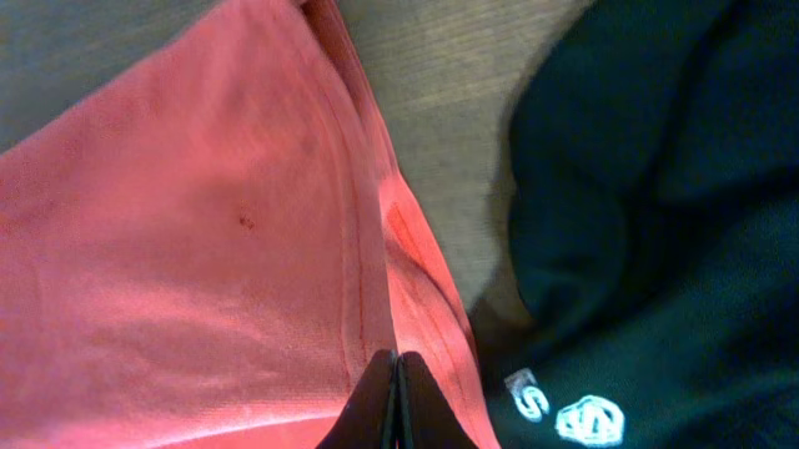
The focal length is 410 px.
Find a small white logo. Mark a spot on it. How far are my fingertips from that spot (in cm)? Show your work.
Where the fingertips would meet: at (395, 371), depth: about 9.5 cm
Small white logo: at (589, 424), depth: about 14.6 cm
Forward = object depth - fingertip depth = 14.6 - 9.5 = 5.1 cm
Right of the fingertips: about 7.1 cm
Down from the fingertips: about 3.8 cm
Distance = sqrt(forward^2 + right^2 + down^2) = sqrt(5.1^2 + 7.1^2 + 3.8^2) = 9.5 cm
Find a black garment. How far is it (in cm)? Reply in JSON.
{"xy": [656, 124], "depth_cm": 14.2}
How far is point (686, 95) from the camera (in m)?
0.140
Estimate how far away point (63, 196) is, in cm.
20.8
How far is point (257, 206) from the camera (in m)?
0.190
